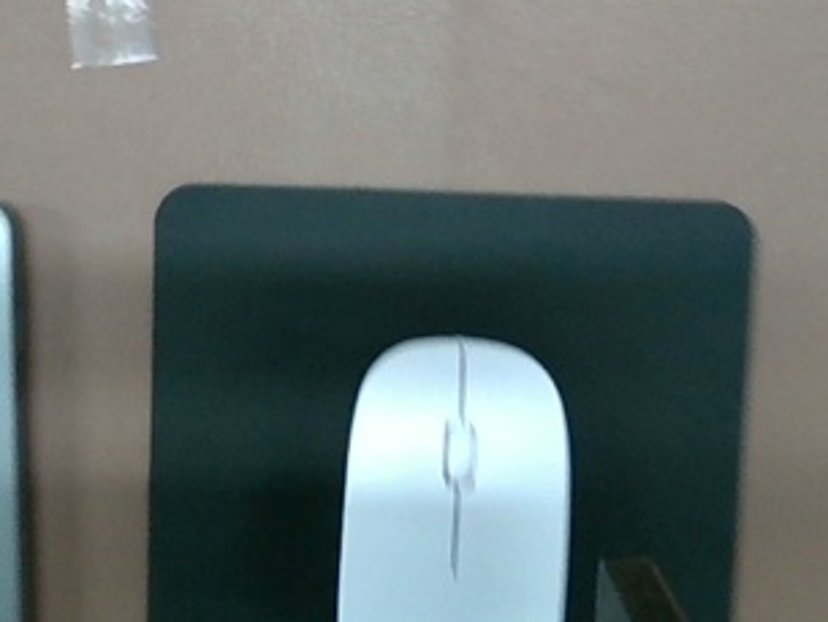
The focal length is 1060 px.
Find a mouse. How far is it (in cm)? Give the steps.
Pixel: (460, 444)
Edges: (340, 544), (565, 555)
Span in the image = sqrt((565 - 340)^2 + (555 - 544)^2) = 225 px
Actual span ≈ 5.8 cm
Distance = focal length * actual span / span in the image = 1060 * 5.8 / 225 = 27.3 cm
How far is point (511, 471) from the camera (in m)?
0.27
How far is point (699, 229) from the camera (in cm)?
28.3
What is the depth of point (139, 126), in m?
0.29
